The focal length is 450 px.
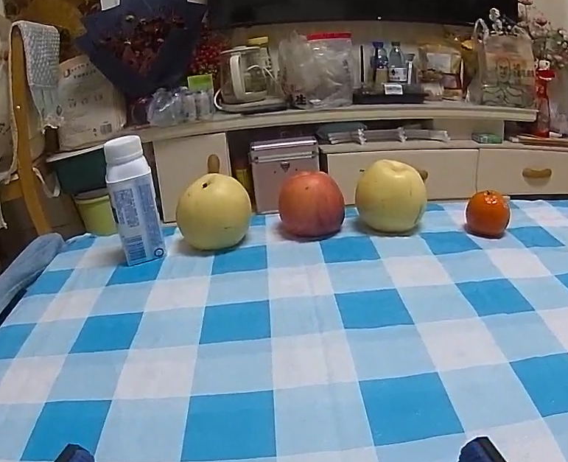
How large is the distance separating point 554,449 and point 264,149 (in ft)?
4.241

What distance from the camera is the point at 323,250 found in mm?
464

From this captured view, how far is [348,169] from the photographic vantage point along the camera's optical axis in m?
1.478

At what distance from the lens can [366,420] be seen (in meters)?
0.247

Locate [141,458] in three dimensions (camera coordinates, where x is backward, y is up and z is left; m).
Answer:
(-0.228, -0.129, 0.083)

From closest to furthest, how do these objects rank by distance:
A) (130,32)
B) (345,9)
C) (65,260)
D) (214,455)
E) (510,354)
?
(214,455), (510,354), (65,260), (130,32), (345,9)

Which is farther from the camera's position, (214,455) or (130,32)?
(130,32)

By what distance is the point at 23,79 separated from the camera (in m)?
1.158

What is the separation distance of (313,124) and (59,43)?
0.983 m

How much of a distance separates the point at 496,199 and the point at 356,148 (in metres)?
1.034

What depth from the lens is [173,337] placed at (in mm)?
340

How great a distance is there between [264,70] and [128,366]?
1.355 meters

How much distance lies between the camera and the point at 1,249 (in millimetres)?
1653

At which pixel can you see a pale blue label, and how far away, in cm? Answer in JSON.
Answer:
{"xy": [132, 199], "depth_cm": 44.6}

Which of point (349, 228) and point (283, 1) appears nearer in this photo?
point (349, 228)

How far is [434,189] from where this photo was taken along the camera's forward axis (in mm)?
1526

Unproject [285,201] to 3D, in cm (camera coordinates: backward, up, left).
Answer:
(-48.6, 3.2, -0.2)

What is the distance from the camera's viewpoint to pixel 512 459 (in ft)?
0.670
